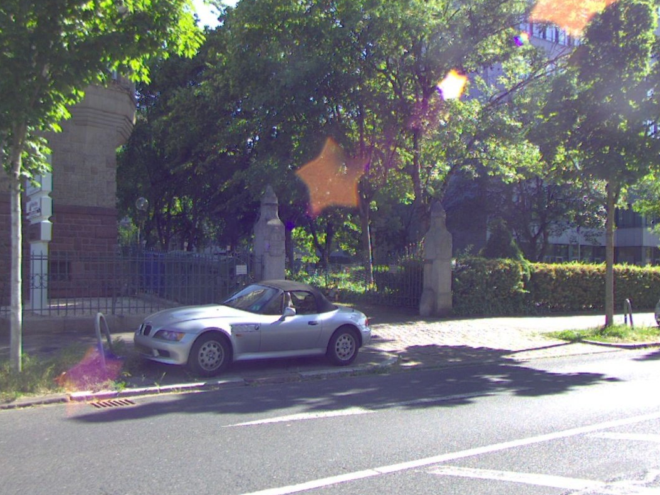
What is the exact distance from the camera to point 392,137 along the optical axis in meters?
24.0

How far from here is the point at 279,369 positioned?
9099 mm

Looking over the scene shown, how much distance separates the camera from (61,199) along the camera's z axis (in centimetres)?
1736

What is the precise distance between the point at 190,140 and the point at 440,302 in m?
14.7

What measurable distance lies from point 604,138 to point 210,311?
11080mm

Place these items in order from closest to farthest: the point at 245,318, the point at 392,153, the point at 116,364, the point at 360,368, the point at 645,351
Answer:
the point at 116,364 → the point at 245,318 → the point at 360,368 → the point at 645,351 → the point at 392,153

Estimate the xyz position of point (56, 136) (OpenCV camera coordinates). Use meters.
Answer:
(-8.06, -3.14, 17.33)

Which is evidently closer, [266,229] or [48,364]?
[48,364]

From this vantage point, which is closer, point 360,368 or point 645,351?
point 360,368

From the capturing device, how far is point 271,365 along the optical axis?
30.1ft

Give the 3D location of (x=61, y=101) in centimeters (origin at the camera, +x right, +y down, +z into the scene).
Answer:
(-366, -191, 802)

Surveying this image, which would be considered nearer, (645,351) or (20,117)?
(20,117)

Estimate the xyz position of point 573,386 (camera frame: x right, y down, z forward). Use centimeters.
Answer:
(313, 175, 855)

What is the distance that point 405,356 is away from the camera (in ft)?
36.2

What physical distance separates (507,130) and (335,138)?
18.3 ft

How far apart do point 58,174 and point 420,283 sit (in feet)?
36.7

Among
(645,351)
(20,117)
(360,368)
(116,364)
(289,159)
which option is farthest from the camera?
(289,159)

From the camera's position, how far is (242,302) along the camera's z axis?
9253mm

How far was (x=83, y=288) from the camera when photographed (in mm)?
17596

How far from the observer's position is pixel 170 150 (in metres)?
31.6

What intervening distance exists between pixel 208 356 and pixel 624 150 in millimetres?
12951

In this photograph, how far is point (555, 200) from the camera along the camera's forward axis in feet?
133

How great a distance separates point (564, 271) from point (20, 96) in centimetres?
1929
